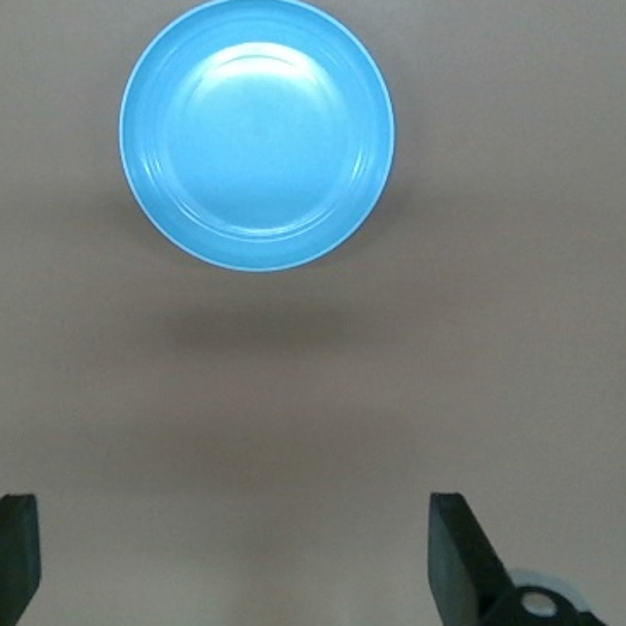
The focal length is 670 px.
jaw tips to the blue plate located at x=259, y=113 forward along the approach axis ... 0.341 meters
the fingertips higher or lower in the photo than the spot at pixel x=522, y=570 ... higher
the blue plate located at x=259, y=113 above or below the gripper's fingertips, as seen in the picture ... above
